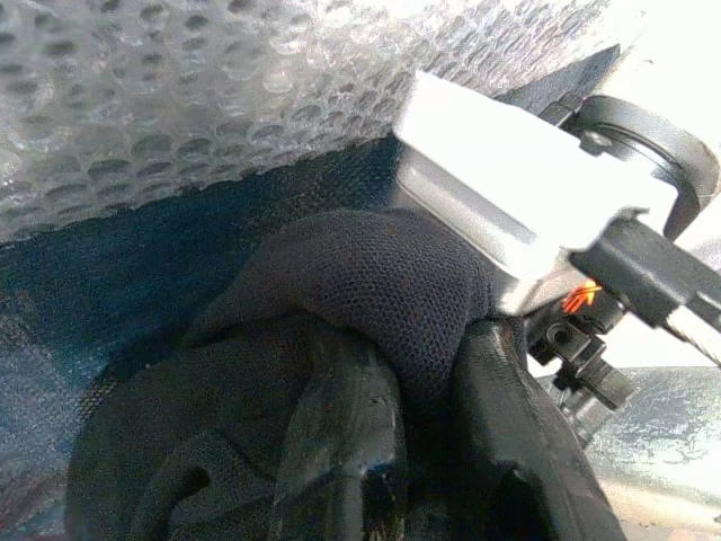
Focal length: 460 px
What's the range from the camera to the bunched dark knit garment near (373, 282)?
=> Roughly 2.8 inches
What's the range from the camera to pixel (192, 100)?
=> Roughly 3.7 inches
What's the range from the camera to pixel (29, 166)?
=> Roughly 3.4 inches
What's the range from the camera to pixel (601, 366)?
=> Roughly 6.5 inches
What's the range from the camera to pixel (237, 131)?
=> Roughly 4.3 inches
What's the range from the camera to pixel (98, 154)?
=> Roughly 3.7 inches
